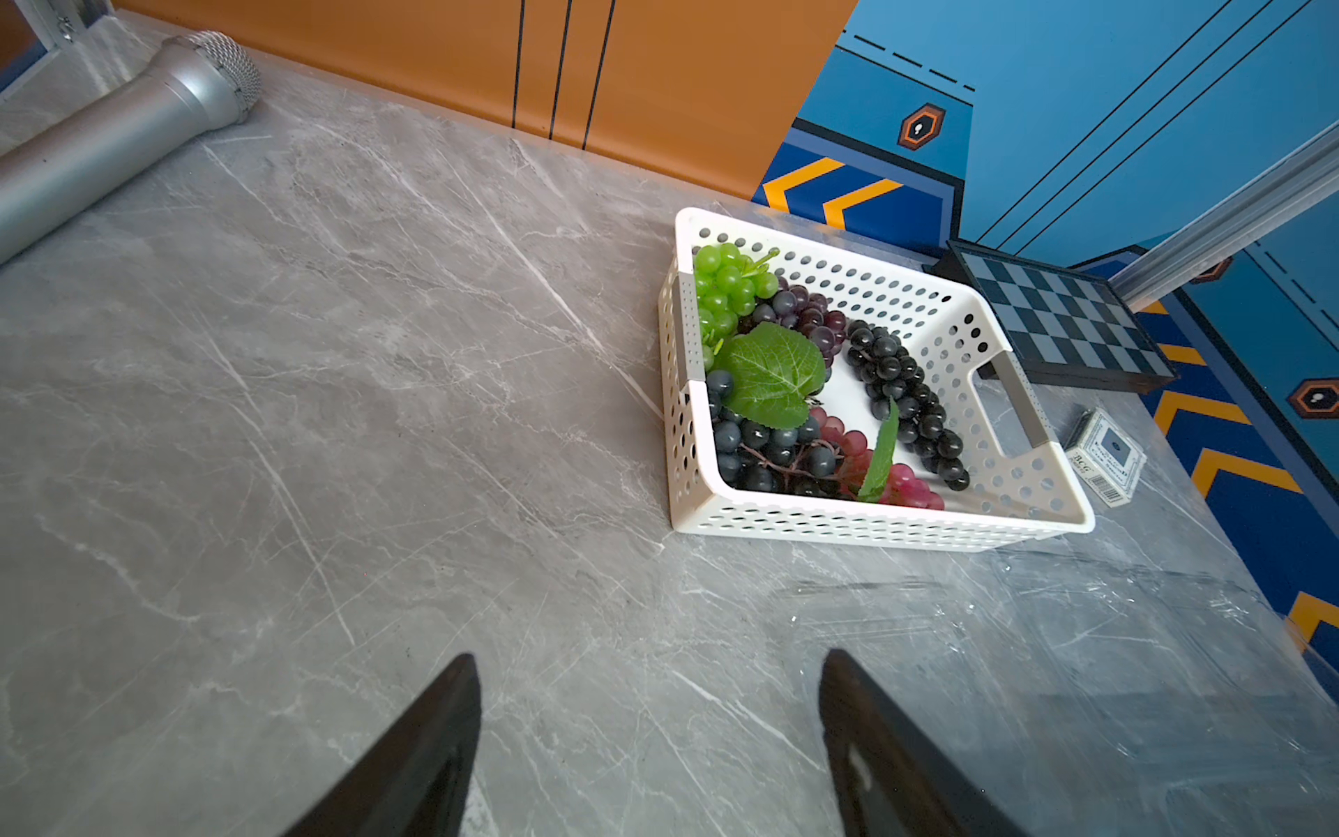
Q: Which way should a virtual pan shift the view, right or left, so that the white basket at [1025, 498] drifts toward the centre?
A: Right
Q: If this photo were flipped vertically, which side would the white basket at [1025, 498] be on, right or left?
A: Right
